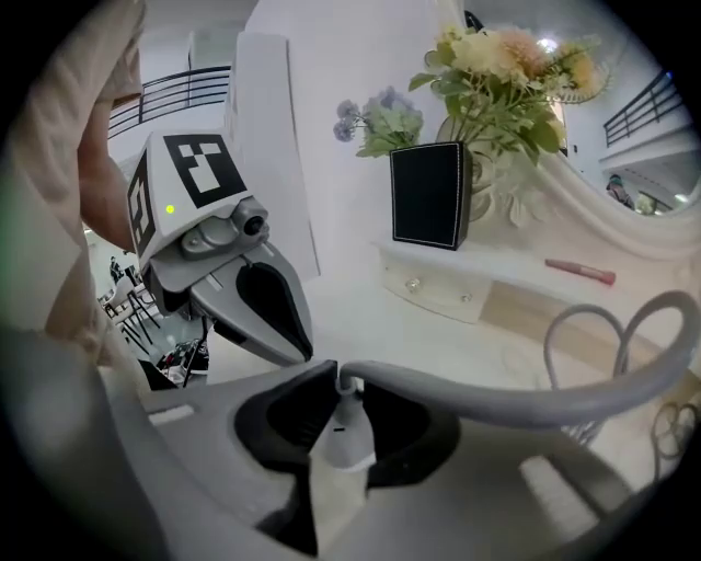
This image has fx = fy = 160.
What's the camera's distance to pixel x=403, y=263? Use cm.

22.9 centimetres

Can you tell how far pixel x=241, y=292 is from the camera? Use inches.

4.4 inches

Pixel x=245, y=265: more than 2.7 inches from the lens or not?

yes

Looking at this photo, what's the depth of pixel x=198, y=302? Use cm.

8.4 centimetres

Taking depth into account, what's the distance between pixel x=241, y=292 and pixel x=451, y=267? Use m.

0.206 metres

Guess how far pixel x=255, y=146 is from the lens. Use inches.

21.4 inches

